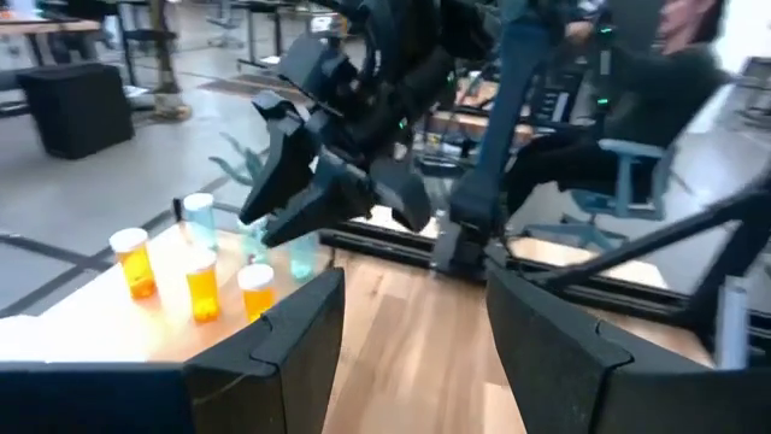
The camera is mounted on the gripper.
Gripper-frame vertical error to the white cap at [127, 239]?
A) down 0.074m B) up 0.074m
A
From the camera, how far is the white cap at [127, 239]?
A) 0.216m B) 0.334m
B
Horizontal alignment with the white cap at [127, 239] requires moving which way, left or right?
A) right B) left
B
